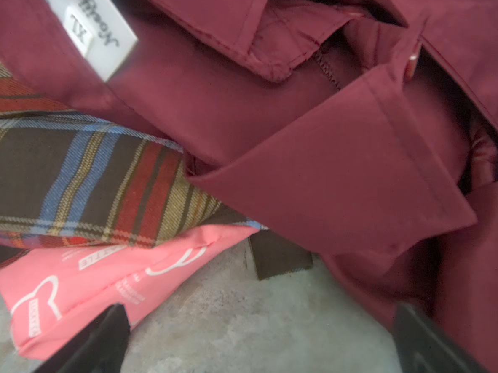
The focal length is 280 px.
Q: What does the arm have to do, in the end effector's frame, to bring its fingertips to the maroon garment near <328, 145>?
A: right 2.1cm / up 5.4cm / forward 1.3cm
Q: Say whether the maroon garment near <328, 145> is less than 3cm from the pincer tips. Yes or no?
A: no
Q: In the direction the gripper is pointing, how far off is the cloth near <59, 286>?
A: approximately 2.7cm
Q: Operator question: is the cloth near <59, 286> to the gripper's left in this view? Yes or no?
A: yes
